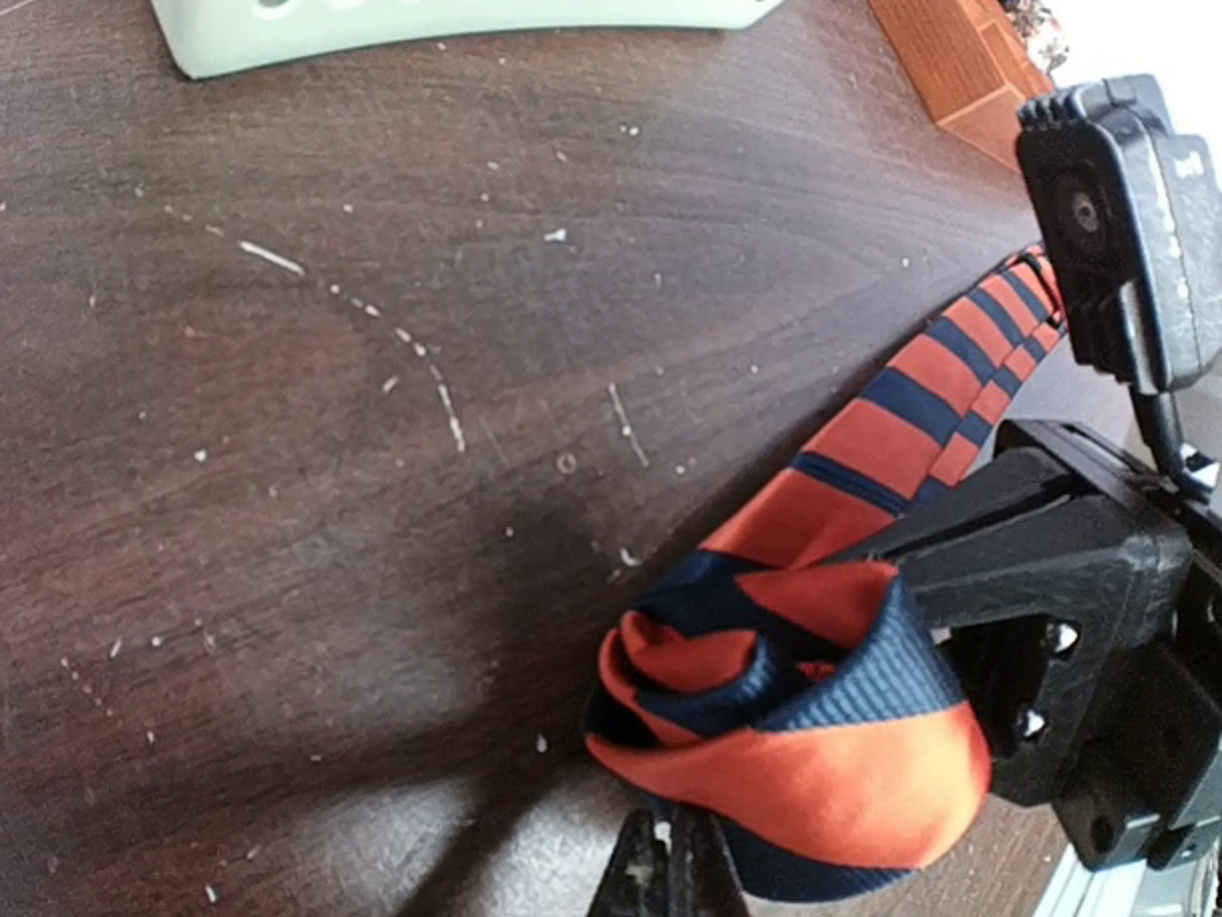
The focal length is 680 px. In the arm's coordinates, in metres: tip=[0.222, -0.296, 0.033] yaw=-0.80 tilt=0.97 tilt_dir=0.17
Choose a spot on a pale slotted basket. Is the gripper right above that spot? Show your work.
Pale slotted basket: pixel (222, 29)
Going straight down, the gripper lands at: (581, 813)
Error right in the image ≈ -0.093 m
Error up in the image ≈ 0.118 m
Image right, in the arm's axes = (cos(yaw), sin(yaw)) = (cos(-0.80), sin(-0.80)) = (0.697, -0.717)
Image up, in the arm's axes = (-sin(yaw), cos(yaw)) = (0.717, 0.697)
Move = error right * image right + error up * image up = -0.093 * (0.697, -0.717) + 0.118 * (0.717, 0.697) = (0.020, 0.149) m
Goal = tip + move = (0.222, -0.296) + (0.020, 0.149) = (0.242, -0.147) m
Distance to move = sqrt(0.020^2 + 0.149^2) = 0.150 m
Lined up (within 0.02 m)? 0.150 >= 0.02, so no
